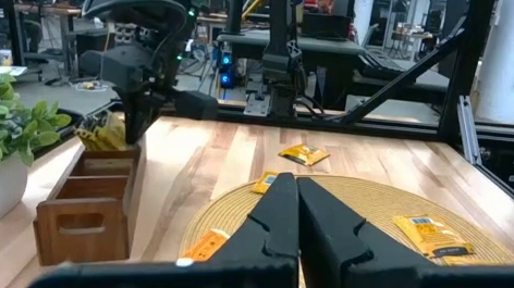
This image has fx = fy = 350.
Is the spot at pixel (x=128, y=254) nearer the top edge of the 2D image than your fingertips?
No.
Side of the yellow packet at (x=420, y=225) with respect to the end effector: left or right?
Going by the photo, right.
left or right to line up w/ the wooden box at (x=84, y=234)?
Left, as far as I can tell.
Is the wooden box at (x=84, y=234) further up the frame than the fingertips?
No.
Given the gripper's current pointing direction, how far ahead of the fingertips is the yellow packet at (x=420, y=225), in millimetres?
I'd say 283 mm.
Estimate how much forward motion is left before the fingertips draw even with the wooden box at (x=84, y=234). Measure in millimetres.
Around 173 mm to go.
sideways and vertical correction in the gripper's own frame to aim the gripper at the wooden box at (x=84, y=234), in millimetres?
To center the wooden box at (x=84, y=234) on the tool axis, the gripper moves 179 mm left and 145 mm down.
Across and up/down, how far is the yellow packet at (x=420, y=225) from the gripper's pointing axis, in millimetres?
The gripper should go 184 mm right and 212 mm down.
